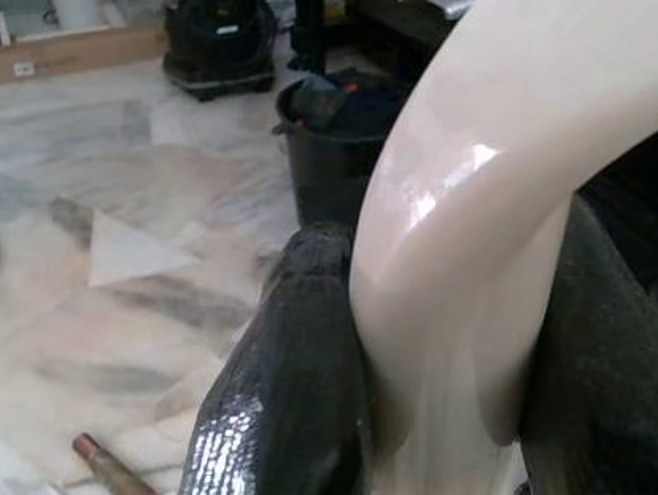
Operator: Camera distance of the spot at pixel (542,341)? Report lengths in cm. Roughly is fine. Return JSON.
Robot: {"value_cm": 7}
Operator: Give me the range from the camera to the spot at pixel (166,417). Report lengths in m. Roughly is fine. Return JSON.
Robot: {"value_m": 0.96}
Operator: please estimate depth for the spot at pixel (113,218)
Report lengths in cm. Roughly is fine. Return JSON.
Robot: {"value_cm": 134}
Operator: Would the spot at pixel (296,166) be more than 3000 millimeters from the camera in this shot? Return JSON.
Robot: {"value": false}
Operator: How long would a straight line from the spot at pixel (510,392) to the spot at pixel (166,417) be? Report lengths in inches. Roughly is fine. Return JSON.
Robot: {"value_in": 38}
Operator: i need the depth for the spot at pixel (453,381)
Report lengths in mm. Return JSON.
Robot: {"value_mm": 66}
